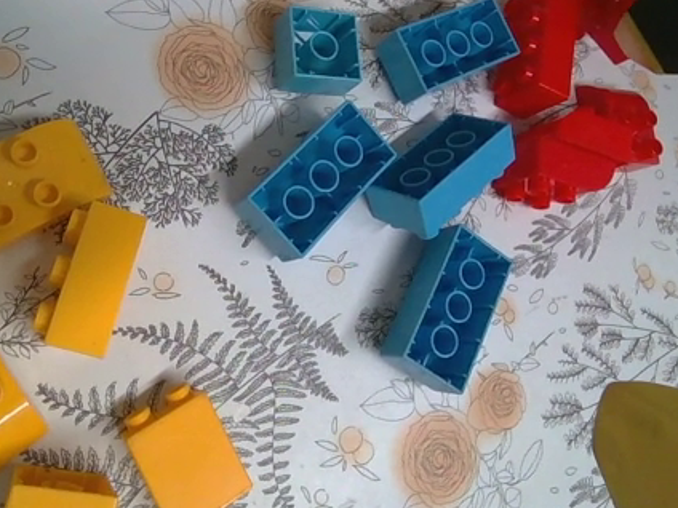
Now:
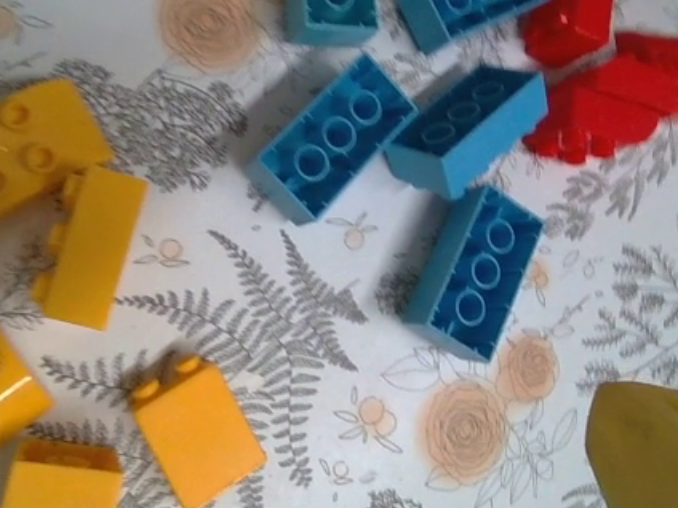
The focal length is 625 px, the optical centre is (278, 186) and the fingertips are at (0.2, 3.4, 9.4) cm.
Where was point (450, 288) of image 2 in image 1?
[425, 322]
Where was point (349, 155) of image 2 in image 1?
[333, 196]
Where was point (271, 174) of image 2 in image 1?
[260, 212]
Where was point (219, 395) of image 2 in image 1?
[208, 423]
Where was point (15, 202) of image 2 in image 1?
[19, 234]
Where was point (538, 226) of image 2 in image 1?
[506, 265]
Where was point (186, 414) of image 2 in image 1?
[175, 441]
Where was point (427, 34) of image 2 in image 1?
[405, 85]
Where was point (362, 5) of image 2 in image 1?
[346, 57]
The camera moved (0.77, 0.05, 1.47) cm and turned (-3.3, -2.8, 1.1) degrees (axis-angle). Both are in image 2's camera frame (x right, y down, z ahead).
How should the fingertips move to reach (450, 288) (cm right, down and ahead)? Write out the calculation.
Same point in image 1: (425, 322)
Lens distortion: small
Without the rotation = (425, 322) rotated by (3.3, 2.8, -1.1) degrees = (458, 283)
Disparity in x = 458 - 450 = 8 px, too small to triangulate
Depth ≈ 24.2 cm
Right of the camera = (x - centre x) · depth / focal length = (450 - 278) · 24.2 / 625 = 6.7 cm
Down from the camera = (y - centre y) · depth / focal length = (288 - 186) · 24.2 / 625 = 3.9 cm
From the fingertips = (right, down, depth) - fingertips = (6.7, 3.9, 24.2) - (0.2, 3.4, 9.4) = (6.5, 0.5, 14.8) cm
If I closed now, would that point be between the fingertips? no
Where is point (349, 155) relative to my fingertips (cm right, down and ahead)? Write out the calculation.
Same point in image 1: (333, 196)
Lens distortion: small
Without the rotation = (333, 196) rotated by (3.3, 2.8, -1.1) degrees = (364, 159)
Disparity in x = 364 - 349 = 15 px
Pixels from centre = 364 - 278 = 86 px
Depth = (focal length · move right - pixels from centre · move ahead) / disparity = (625 · 0.77 - 86 · 1.47) / 15 = (481.25 - 126.42) / 15 = 354.83 / 15 = 23.7 cm
Right of the camera = (x - centre x) · depth / focal length = (349 - 278) · 23.7 / 625 = 2.7 cm
Down from the camera = (y - centre y) · depth / focal length = (155 - 186) · 23.7 / 625 = -1.2 cm
From the fingertips = (right, down, depth) - fingertips = (2.7, -1.2, 23.7) - (0.2, 3.4, 9.4) = (2.5, -4.6, 14.3) cm
If I closed now, would that point be between the fingertips? no
